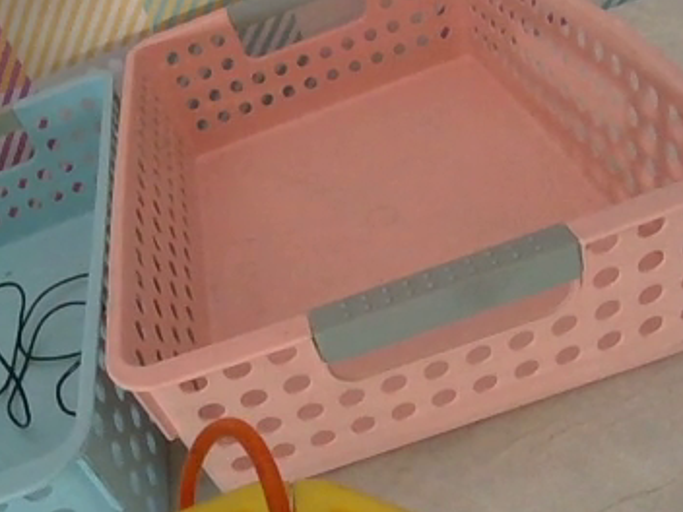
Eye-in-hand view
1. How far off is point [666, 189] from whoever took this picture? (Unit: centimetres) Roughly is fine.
Depth: 23 centimetres.
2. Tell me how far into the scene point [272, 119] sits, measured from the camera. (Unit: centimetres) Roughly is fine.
Close to 48 centimetres.
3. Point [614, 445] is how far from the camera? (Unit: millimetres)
Point [614, 445] sits about 262 millimetres away.
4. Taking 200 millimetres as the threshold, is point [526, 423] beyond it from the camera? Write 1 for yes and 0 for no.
1
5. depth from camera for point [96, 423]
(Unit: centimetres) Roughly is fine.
The camera is 22 centimetres from point [96, 423].
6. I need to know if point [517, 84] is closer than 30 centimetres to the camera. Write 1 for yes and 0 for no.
0
